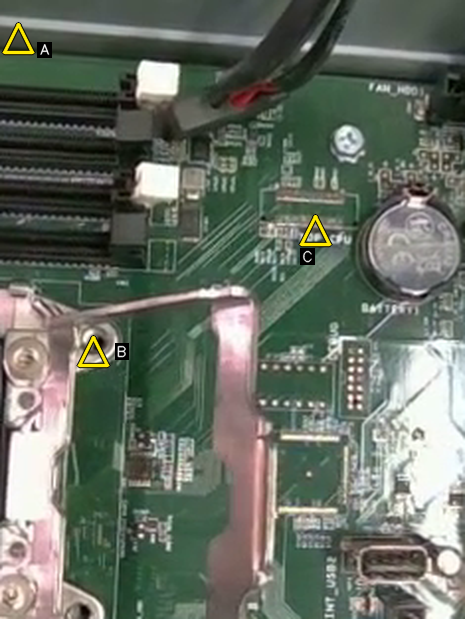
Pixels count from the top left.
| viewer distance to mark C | 17 cm |
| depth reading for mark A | 17 cm |
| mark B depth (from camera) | 17 cm |
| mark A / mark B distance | 7 cm |
